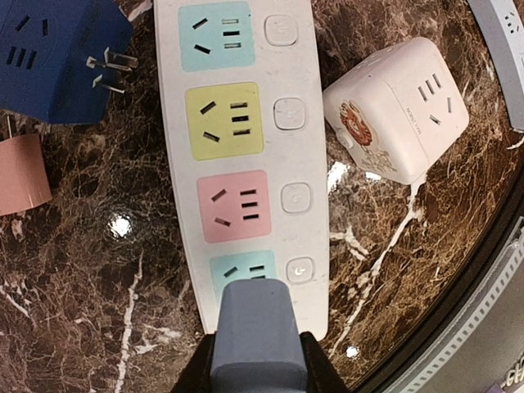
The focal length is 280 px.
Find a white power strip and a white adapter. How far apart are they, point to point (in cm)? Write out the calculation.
White power strip: at (241, 89), depth ≈ 12.3 cm
White adapter: at (395, 110), depth ≈ 10.8 cm
Offset in the image plane ≈ 6.9 cm
Depth offset = 12.3 - 10.8 = 1.5 cm
Straight-line distance = √(offset in the image plane² + depth offset²) = √(6.9² + 1.5²) = 7.1 cm
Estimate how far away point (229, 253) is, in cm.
14.2
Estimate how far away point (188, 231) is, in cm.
13.6
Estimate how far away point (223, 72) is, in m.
0.120
